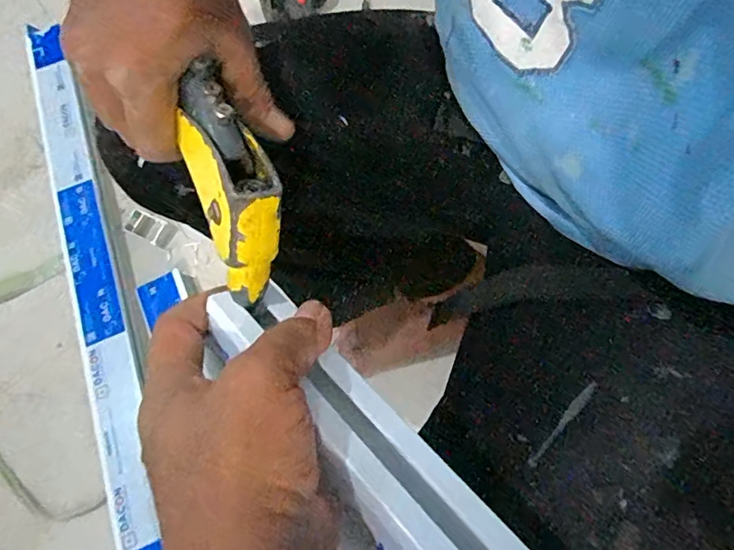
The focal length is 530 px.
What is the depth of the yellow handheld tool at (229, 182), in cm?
26.0
